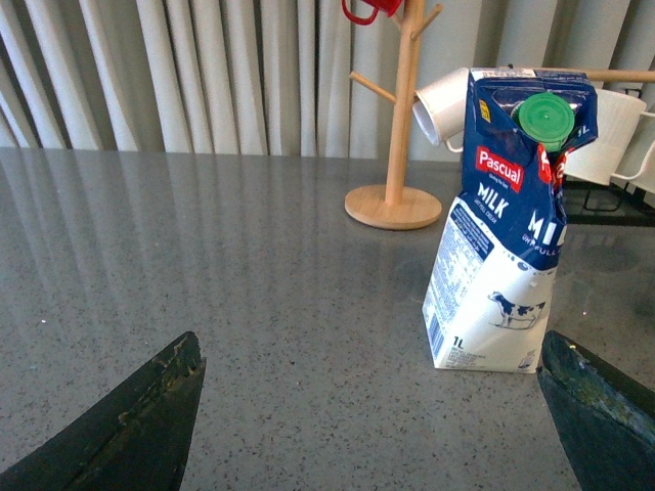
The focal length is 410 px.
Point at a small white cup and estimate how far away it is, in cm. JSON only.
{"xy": [440, 107], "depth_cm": 45.2}
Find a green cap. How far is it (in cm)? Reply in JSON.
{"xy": [547, 118], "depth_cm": 21.9}
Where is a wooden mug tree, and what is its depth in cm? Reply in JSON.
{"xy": [392, 207], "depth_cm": 52.6}
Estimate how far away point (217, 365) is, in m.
0.292
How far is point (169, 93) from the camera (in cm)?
69.6
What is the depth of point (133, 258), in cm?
41.8
